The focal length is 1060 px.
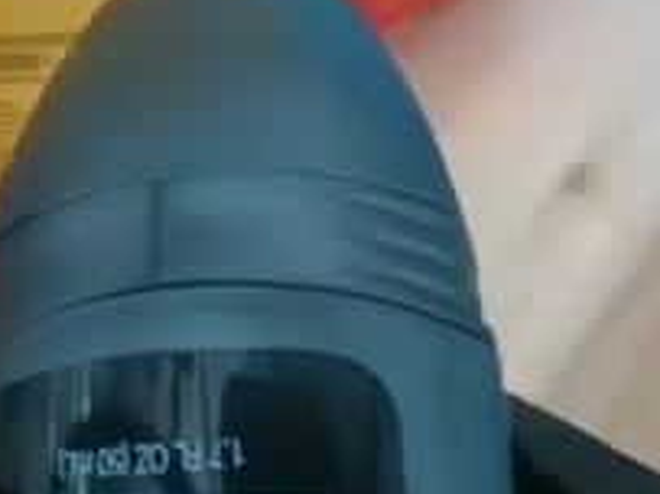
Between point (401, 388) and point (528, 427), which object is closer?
point (401, 388)

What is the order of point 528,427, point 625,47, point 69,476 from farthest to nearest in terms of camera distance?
point 625,47, point 528,427, point 69,476

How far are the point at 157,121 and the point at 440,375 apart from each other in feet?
0.097

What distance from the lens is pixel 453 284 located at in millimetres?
85

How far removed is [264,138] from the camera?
8.4 cm

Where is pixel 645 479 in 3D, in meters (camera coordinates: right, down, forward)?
(0.024, 0.018, 0.088)

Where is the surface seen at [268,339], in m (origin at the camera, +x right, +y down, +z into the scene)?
(-0.005, 0.006, 0.074)

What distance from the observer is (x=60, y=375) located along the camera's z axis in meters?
0.075

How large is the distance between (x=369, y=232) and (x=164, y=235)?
16mm

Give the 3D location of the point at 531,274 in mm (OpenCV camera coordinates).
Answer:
(46, 7, 262)

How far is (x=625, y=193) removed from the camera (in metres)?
0.282

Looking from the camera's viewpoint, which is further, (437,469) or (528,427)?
(528,427)

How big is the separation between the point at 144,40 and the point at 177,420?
0.122 feet

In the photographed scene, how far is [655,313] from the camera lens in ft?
0.864

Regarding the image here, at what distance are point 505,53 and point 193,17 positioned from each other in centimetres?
21.7

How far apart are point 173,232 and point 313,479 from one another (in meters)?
0.021

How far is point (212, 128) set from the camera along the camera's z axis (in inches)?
3.31

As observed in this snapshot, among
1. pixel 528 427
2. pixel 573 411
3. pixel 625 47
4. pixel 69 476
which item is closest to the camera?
pixel 69 476

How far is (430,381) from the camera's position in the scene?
7.8 cm

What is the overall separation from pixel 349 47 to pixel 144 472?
0.045 meters

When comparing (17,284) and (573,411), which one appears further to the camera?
(573,411)

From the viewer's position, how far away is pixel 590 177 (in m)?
0.282

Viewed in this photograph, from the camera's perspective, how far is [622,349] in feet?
0.840
